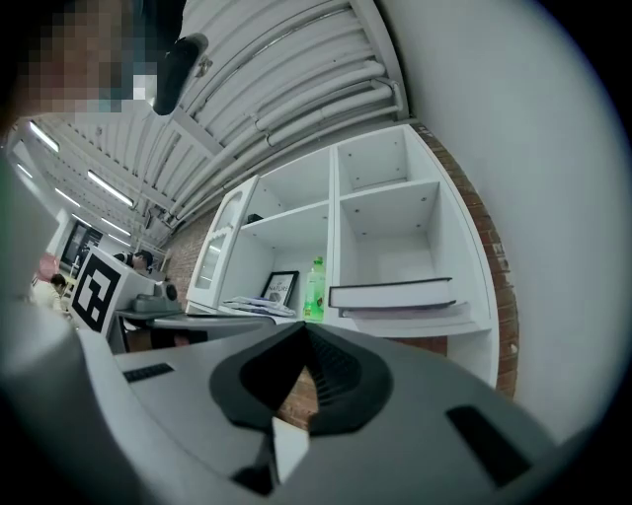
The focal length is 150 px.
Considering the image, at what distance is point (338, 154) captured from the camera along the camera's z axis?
48.6 centimetres

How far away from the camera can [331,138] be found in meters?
1.05

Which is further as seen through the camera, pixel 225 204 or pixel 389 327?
pixel 225 204

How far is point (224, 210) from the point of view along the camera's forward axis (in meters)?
0.73

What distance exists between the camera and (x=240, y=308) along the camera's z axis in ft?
1.31

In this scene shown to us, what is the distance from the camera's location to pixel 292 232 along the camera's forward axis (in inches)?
21.92

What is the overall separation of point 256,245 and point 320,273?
12.93 inches

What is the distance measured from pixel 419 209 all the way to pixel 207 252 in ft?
2.76

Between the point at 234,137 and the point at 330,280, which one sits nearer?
the point at 330,280

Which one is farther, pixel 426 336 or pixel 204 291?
pixel 204 291

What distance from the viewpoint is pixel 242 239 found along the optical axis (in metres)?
0.57

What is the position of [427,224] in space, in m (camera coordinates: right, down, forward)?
(0.376, -0.087, 0.409)

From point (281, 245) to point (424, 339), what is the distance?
0.65m

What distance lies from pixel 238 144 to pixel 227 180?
54.7cm

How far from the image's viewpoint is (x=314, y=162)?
0.60 metres

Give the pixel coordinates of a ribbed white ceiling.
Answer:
(295, 79)

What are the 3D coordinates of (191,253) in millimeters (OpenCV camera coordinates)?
(-1520, 36, 1613)

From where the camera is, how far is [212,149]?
1.28 m
